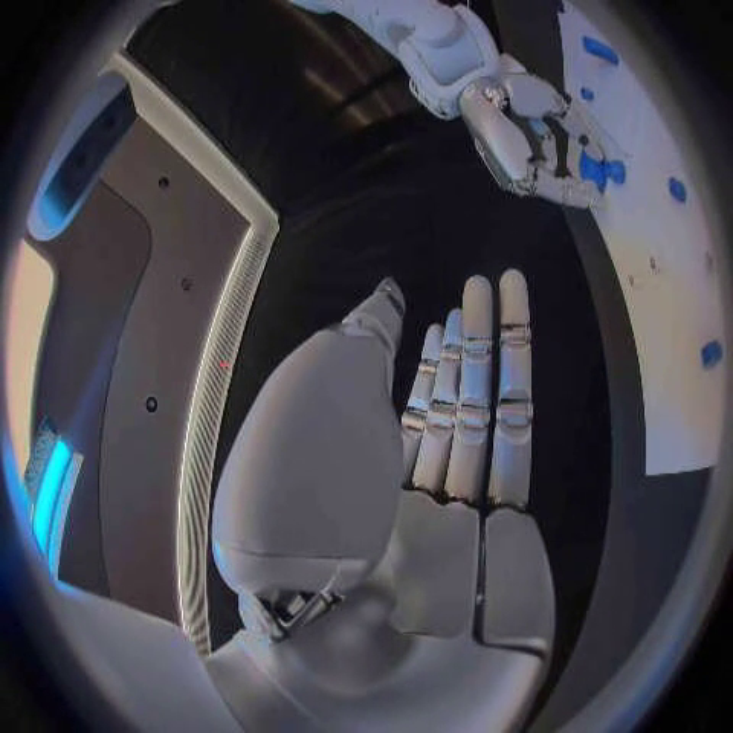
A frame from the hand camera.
Give me the depth of point (238, 292). Report lengths in feet. Roughly 4.3 feet
How far is point (240, 278) from where the picture was taken, in feet? Roughly 4.4 feet
Not the pixel distance, the real one: how far is point (240, 278) from point (238, 292), in feet? Roughly 0.3 feet
